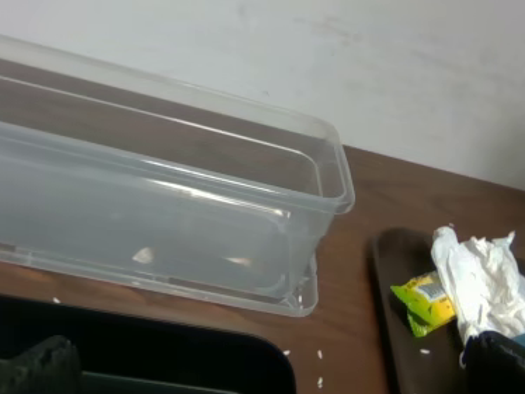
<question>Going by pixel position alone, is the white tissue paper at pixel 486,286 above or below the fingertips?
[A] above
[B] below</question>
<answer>[A]</answer>
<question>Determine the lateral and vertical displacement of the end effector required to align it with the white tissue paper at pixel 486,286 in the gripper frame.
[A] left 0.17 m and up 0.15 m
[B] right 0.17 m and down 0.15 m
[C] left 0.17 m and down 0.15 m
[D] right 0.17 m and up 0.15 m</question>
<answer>[B]</answer>
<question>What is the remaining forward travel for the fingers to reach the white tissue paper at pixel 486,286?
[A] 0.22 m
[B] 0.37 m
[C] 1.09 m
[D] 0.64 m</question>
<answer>[A]</answer>
